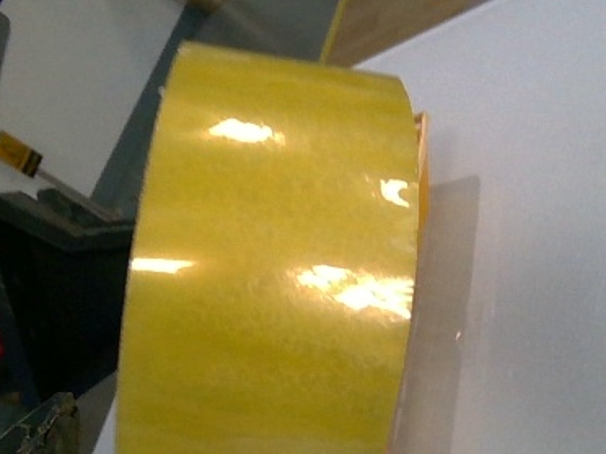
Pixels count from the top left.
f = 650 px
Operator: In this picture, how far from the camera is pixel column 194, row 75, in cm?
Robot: Maybe 11.4 centimetres.
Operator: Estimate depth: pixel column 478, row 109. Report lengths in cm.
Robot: Looks like 64.2 centimetres.
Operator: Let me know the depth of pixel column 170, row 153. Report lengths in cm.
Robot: 10.4 centimetres from the camera.
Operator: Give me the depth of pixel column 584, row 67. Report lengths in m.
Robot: Around 0.571 metres.
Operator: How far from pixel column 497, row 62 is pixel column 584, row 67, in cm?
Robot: It comes to 10.3 centimetres.
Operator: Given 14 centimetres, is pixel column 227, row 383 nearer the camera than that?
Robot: Yes
